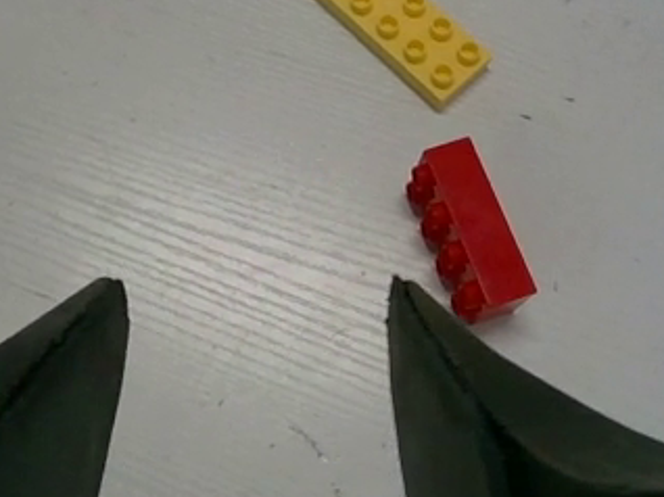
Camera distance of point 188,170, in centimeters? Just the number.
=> 33.2
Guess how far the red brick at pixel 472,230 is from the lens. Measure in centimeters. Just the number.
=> 29.9
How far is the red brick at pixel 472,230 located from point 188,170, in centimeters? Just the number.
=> 11.7
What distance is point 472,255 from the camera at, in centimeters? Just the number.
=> 29.6
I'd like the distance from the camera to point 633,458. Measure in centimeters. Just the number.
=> 7.5
